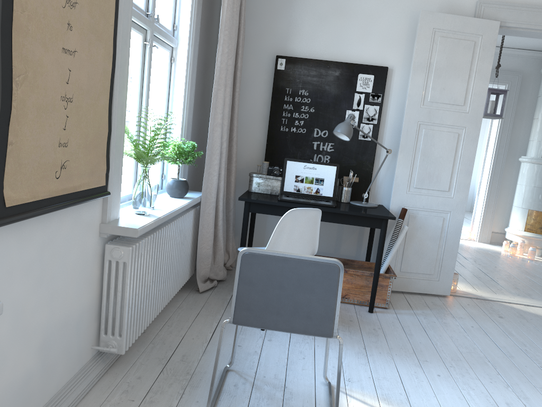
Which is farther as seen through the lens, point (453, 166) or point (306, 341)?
point (453, 166)

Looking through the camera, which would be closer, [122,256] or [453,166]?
[122,256]

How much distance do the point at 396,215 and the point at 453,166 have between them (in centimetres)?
64

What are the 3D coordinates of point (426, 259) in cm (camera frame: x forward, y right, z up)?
(409, 136, -41)

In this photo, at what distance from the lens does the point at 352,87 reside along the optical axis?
3.98 m

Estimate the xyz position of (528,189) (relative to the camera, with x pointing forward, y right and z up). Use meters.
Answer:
(6.51, 3.57, 0.31)

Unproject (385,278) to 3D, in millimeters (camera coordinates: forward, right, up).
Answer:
(3655, 888, -516)

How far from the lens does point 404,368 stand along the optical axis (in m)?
2.73

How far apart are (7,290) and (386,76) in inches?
131

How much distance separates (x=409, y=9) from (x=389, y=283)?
7.42 ft

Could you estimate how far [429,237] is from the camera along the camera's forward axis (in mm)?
4062

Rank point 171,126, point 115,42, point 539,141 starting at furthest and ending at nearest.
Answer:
point 539,141 > point 171,126 > point 115,42

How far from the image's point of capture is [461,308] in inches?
155

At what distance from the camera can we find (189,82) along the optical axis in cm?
332

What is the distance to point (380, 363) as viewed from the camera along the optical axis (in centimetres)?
275

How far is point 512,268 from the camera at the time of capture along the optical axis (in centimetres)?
560

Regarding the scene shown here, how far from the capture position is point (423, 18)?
3.74 m

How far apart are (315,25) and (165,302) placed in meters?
2.60

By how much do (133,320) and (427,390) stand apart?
1597 millimetres

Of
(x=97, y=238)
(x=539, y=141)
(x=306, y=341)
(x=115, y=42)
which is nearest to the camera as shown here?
(x=115, y=42)

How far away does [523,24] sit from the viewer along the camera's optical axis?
382 cm

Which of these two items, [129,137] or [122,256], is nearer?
[122,256]

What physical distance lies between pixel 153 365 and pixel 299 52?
2819mm
